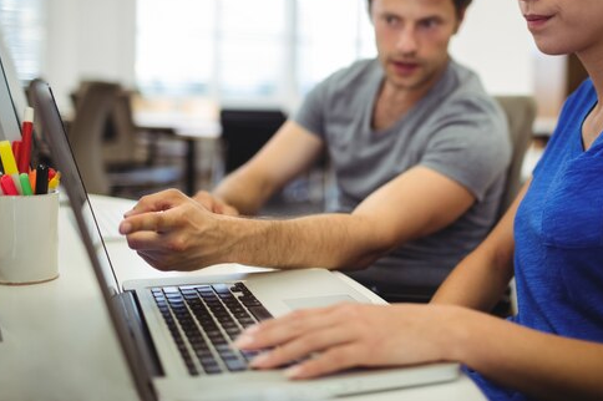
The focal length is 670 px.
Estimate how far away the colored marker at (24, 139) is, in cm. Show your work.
Opposite edges: (29, 106), (22, 172)
Physical span parallel to the image plane ≈ 9.2 cm
Span in the image = √((29 − 22)² + (172 − 106)²) = 66 px
Distance = focal length × physical span ÷ span in the image = 670 × 9.2 ÷ 66 = 93.4 cm
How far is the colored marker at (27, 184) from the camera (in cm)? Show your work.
Opposite edges: (26, 173), (26, 195)
Physical span parallel to the image plane ≈ 2.9 cm
Span in the image = 195 − 173 = 22 px
Distance = focal length × physical span ÷ span in the image = 670 × 2.9 ÷ 22 = 88.3 cm
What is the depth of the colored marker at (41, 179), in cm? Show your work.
Opposite edges: (42, 164), (40, 194)
Physical span parallel to the image plane ≈ 4.1 cm
Span in the image = √((42 − 40)² + (194 − 164)²) = 30 px
Distance = focal length × physical span ÷ span in the image = 670 × 4.1 ÷ 30 = 91.6 cm
